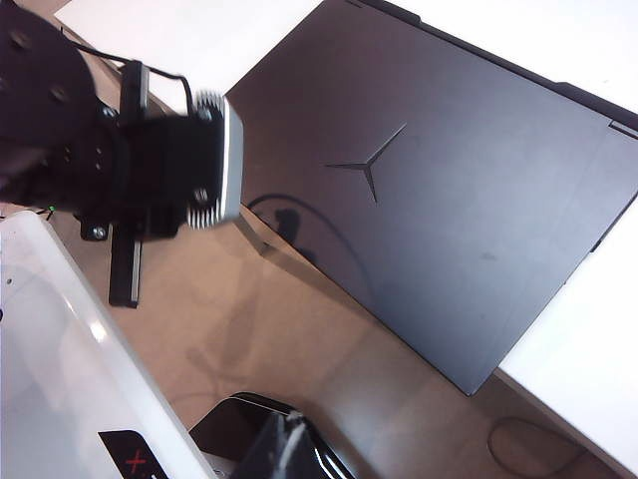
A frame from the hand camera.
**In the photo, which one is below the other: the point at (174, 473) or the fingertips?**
The point at (174, 473)

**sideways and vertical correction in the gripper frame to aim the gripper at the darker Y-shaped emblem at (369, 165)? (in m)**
Right by 0.041 metres, down by 0.070 metres

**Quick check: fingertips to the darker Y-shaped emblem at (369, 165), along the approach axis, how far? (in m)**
0.307 metres

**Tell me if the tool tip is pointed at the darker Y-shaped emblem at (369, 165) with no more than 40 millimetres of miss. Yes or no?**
No

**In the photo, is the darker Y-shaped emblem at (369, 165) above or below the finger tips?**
Above

